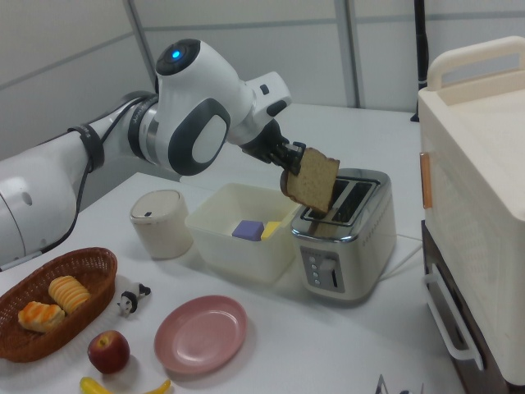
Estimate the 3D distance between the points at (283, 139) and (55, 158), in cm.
38.3
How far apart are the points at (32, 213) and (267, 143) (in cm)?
39.8
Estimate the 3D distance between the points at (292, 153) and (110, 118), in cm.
30.8
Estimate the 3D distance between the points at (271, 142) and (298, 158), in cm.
6.0
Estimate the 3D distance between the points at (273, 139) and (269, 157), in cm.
7.8
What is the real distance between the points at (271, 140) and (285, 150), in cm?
4.2
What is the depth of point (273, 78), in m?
0.778
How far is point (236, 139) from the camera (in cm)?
78.0
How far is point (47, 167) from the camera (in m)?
0.554
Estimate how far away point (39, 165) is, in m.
0.551
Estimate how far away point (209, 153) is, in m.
0.695
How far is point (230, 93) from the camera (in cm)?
70.4
